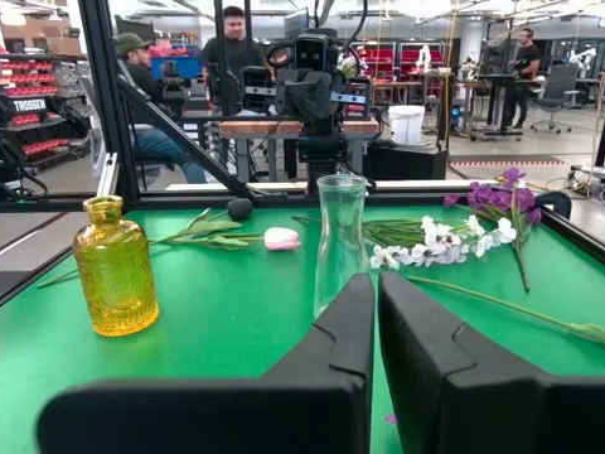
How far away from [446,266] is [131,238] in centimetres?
36.9

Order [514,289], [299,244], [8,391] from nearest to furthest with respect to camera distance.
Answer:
[8,391]
[514,289]
[299,244]

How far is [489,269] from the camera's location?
0.51 meters

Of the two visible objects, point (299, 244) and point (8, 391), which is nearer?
point (8, 391)

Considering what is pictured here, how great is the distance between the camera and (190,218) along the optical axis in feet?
2.43

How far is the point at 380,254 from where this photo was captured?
20.82 inches

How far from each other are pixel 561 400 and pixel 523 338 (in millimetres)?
396

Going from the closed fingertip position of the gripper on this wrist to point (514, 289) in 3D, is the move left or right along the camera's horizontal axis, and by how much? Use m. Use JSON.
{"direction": "right", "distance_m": 0.228}

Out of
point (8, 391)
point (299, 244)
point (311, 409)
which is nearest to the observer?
point (311, 409)

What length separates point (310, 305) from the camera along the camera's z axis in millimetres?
447

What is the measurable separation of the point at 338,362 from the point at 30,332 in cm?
47.2

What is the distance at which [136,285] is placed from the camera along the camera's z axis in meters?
0.41

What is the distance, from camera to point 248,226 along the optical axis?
688mm

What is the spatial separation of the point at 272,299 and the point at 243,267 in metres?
0.09

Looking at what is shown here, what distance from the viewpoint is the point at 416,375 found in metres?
0.07

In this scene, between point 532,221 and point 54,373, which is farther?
point 532,221

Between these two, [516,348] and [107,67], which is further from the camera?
[107,67]

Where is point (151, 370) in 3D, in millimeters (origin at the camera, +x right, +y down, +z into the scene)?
(-131, 125, 366)

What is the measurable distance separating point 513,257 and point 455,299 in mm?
152

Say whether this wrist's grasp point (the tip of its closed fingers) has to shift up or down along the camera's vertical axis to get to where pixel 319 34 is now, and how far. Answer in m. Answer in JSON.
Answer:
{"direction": "up", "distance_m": 0.289}

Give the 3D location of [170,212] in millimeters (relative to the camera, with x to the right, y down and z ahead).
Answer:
(-245, -27, 780)

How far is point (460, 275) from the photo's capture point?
1.616ft

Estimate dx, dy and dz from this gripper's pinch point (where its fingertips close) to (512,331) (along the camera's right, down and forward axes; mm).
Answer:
(187, 84, 277)

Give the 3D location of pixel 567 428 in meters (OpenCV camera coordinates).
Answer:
(0.023, 0.017, 0.034)

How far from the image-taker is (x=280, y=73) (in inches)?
22.30

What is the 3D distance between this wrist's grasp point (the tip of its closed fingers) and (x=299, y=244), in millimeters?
492

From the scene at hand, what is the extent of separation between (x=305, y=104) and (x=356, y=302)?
1.582 feet
